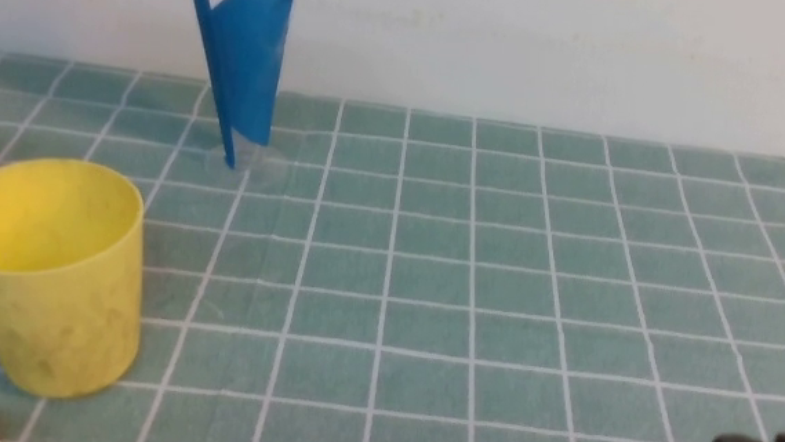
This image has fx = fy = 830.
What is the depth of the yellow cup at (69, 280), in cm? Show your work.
Actual size ≈ 10.7 cm
Endpoints: (69, 160), (69, 395)
Size in pixels = 395 − 160 = 235 px
Depth = focal length × actual size / size in pixels = 830 × 10.7 / 235 = 37.8 cm
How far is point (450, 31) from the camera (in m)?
0.613
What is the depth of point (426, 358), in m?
0.443
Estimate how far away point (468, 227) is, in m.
0.540
